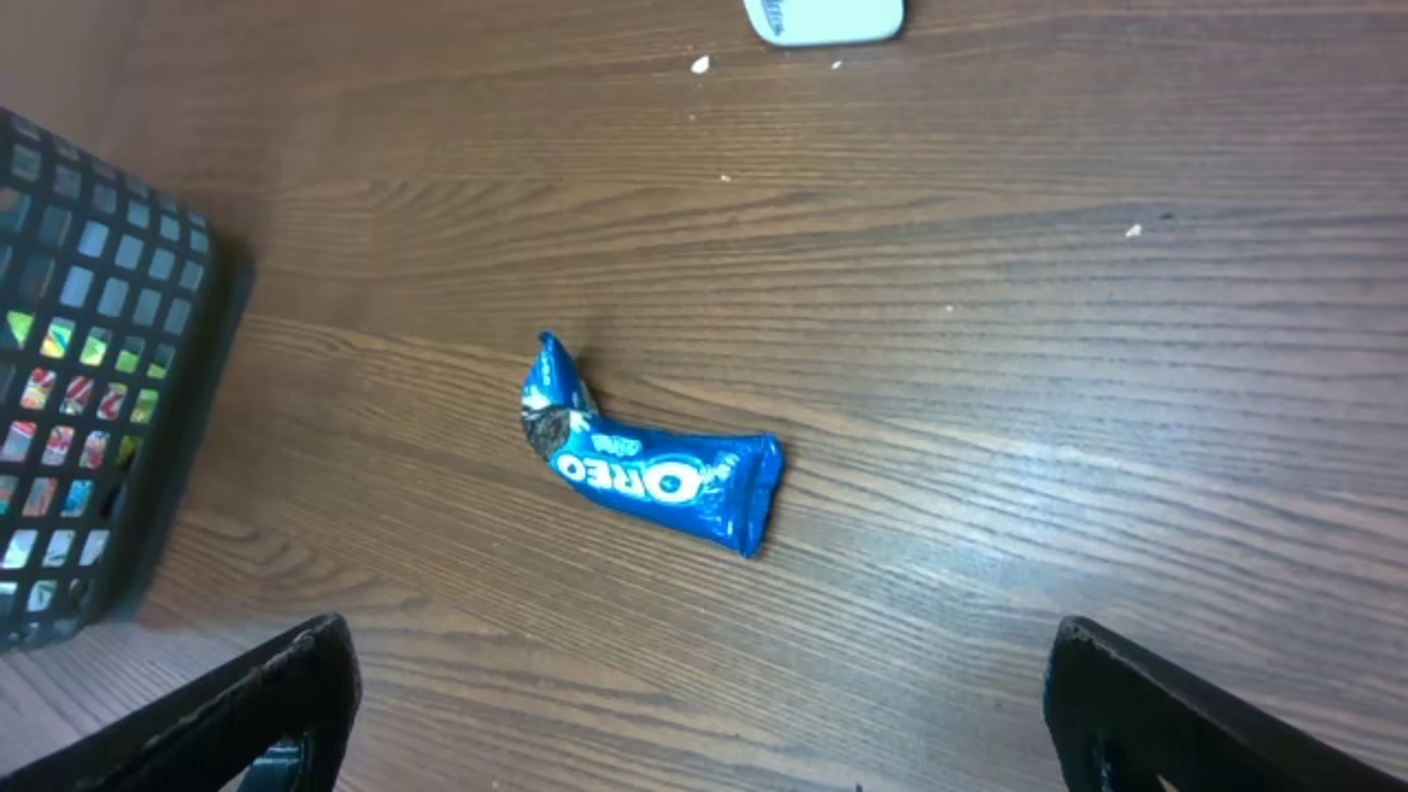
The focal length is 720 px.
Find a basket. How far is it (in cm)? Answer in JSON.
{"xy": [124, 284], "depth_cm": 50.7}
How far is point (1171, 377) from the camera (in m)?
0.308
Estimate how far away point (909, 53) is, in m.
0.395
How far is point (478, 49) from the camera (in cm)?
55.0
